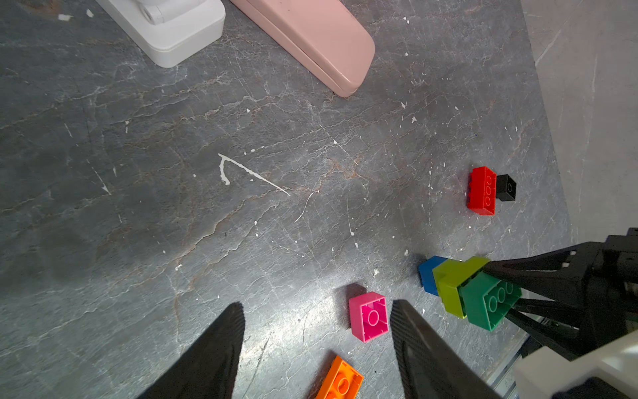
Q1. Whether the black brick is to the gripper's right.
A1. yes

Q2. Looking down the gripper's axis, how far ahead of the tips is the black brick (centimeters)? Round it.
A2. 26

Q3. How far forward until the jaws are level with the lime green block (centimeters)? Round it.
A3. 9

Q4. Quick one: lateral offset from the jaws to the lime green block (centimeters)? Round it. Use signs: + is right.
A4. +13

